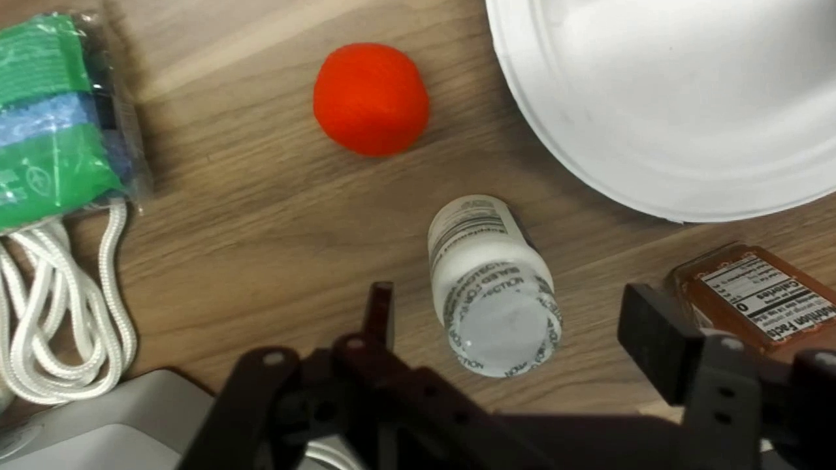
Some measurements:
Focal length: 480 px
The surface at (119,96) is 16mm above the tabletop.
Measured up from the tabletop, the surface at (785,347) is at 71mm.
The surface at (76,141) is 35mm above the tabletop.
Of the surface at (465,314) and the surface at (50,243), the surface at (50,243) is lower.
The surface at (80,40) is 17mm above the tabletop.
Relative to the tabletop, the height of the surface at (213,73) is 0mm.
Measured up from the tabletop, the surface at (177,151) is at 0mm.
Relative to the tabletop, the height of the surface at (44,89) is 31mm.
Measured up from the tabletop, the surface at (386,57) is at 34mm.
